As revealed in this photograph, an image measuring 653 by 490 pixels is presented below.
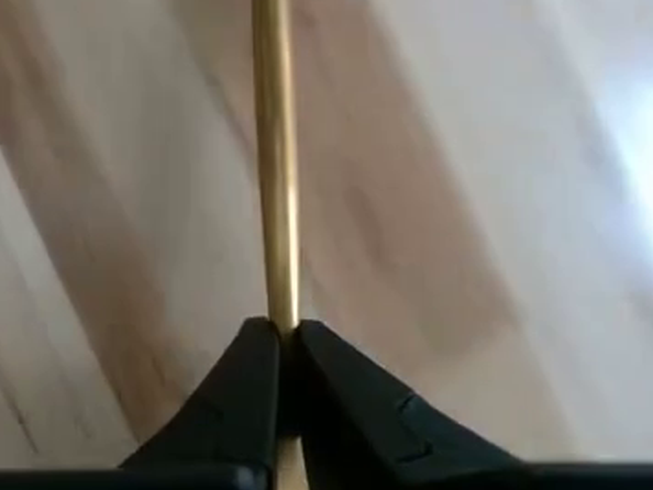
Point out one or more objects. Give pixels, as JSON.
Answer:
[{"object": "gold utensil", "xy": [272, 112]}]

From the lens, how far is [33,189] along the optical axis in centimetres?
11.0

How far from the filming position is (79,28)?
0.116 metres

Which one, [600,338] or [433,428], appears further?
[600,338]

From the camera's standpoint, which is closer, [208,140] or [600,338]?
[208,140]

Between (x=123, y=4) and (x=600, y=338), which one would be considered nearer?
(x=123, y=4)

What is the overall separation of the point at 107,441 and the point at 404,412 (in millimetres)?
68

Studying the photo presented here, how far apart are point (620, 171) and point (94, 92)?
129 millimetres

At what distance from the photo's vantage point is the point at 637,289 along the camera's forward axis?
0.160 metres

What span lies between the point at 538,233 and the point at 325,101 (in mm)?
60

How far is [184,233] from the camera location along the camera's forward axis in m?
0.120

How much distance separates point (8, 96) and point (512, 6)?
0.396ft

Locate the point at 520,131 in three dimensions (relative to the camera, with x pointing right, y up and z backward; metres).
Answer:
(0.046, 0.028, -0.152)

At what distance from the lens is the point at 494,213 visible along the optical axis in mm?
147

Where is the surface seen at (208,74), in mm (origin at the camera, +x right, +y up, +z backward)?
(-26, 37, -125)

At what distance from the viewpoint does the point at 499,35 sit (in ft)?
0.499

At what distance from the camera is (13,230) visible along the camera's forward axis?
0.108 meters

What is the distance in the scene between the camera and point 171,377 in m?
0.117
